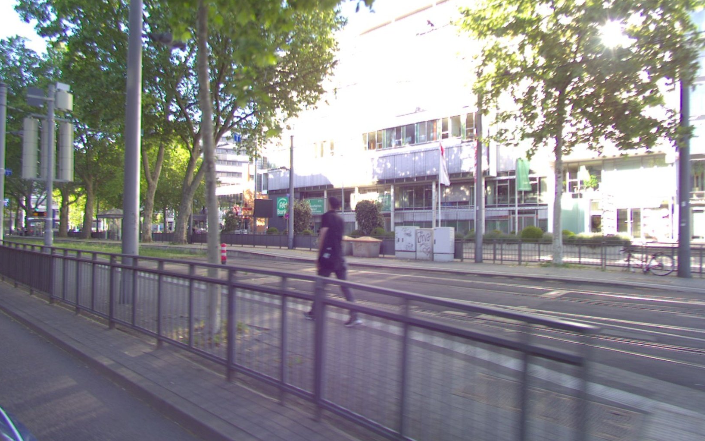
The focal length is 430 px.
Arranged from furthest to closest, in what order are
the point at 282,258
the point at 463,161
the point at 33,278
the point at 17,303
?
the point at 463,161 → the point at 282,258 → the point at 33,278 → the point at 17,303

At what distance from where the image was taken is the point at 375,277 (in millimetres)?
12896

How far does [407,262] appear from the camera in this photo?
62.0 ft

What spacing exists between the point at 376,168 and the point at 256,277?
1507 inches

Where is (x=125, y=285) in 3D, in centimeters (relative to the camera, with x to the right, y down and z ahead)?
(-502, 140, 953)

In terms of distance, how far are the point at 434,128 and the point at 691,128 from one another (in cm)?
3427

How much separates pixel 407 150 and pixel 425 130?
302cm

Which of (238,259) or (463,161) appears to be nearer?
(238,259)

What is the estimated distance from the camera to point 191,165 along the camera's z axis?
1190 inches

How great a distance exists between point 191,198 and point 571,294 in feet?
85.3

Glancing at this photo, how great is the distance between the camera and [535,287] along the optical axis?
36.6 ft

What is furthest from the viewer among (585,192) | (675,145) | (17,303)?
(585,192)

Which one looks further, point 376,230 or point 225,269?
point 376,230

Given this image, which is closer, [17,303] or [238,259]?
[17,303]

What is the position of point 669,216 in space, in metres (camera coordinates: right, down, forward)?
(24.41, -0.30, 32.97)

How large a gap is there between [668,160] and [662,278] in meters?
23.7

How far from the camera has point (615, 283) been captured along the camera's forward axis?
1124 cm

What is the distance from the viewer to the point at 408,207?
163ft

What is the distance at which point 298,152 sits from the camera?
60258 millimetres

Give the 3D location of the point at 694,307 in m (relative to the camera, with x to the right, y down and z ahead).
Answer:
(6.52, 1.60, 8.21)

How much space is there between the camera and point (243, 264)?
18.1m

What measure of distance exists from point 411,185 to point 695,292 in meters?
39.2

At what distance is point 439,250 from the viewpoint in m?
18.3
